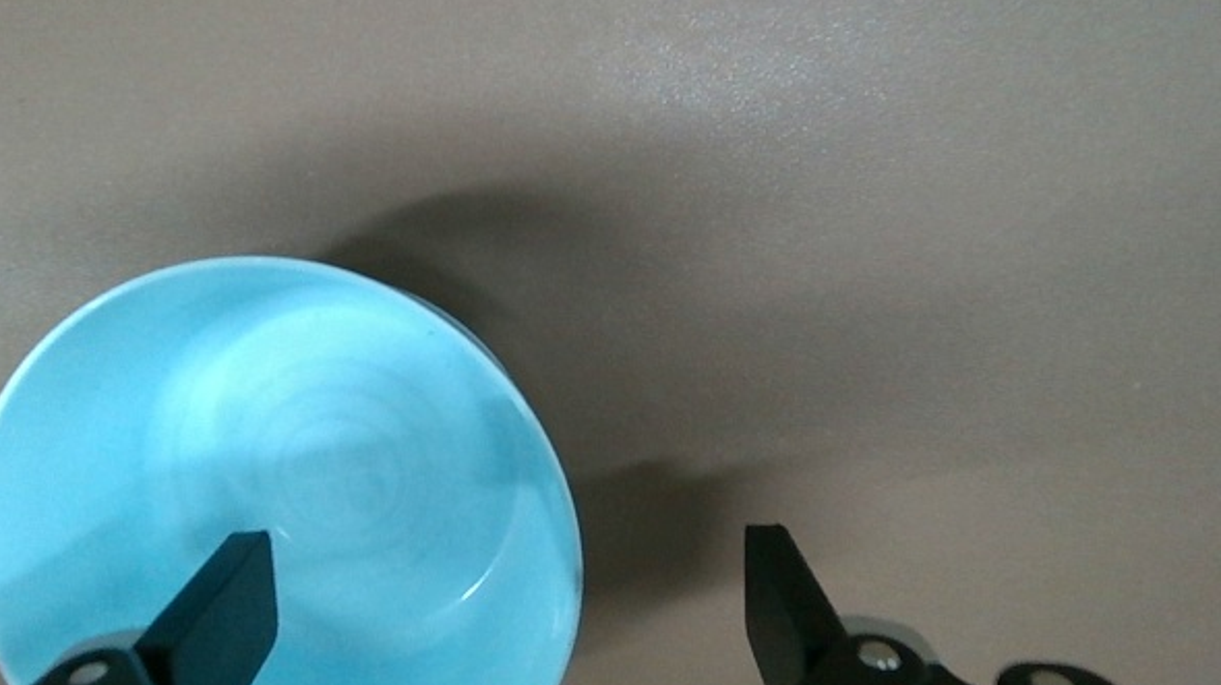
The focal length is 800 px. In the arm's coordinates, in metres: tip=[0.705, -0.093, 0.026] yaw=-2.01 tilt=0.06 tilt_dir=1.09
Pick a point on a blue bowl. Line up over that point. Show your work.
Blue bowl: at (290, 398)
Spot straight below the gripper: (525, 488)
Offset right in the picture ≈ -0.058 m
Offset up in the picture ≈ 0.022 m
Picture right, in the arm's axes = (cos(yaw), sin(yaw)) = (cos(-2.01), sin(-2.01)) = (-0.425, -0.905)
Picture up, in the arm's axes = (-sin(yaw), cos(yaw)) = (0.905, -0.425)
Move = offset right × picture right + offset up × picture up = -0.058 × (-0.425, -0.905) + 0.022 × (0.905, -0.425) = (0.045, 0.043) m
Target = tip + move = (0.705, -0.093) + (0.045, 0.043) = (0.750, -0.050) m
Length of the move = √(0.045² + 0.043²) = 0.062 m
Lined up before the move (within 0.02 m)? 0.062 ≥ 0.02, so no
